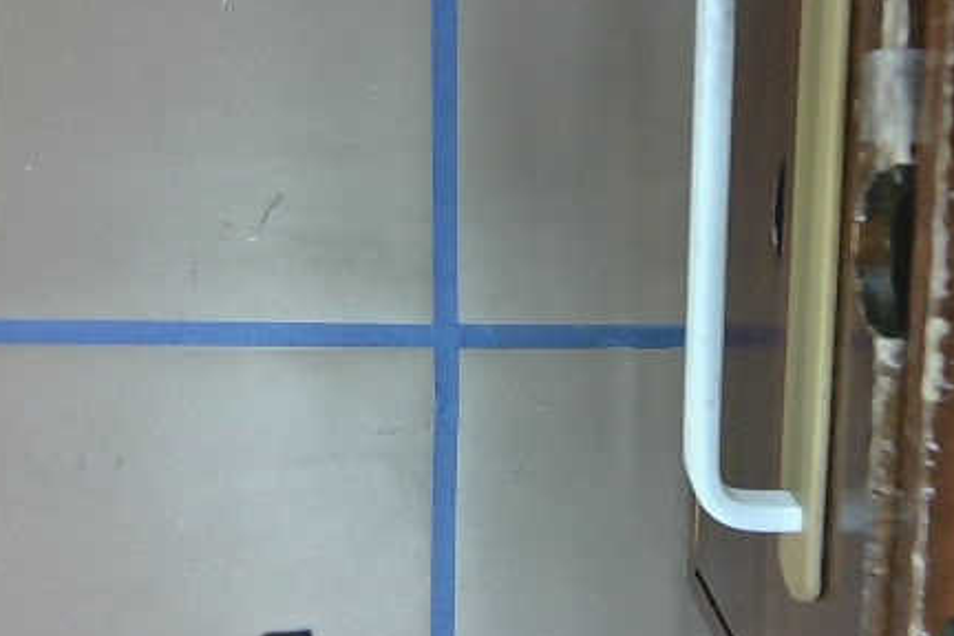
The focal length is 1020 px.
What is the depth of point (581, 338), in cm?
42.5
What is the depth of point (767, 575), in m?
0.322
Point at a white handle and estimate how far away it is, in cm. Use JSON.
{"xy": [789, 509], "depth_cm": 28.0}
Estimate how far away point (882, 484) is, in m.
0.236
